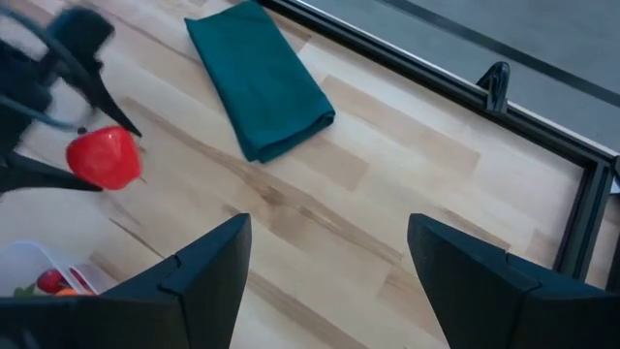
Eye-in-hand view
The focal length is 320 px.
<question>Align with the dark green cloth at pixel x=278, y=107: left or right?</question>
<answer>Left.</answer>
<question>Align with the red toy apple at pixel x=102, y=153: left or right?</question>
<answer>Left.</answer>
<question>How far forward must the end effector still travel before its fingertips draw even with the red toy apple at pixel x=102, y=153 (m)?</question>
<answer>About 0.162 m.</answer>
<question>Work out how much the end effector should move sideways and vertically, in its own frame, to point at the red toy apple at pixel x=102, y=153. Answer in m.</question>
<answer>0.188 m left, then 0.022 m down.</answer>
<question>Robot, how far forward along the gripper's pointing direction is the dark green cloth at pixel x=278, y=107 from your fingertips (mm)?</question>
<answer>About 306 mm.</answer>
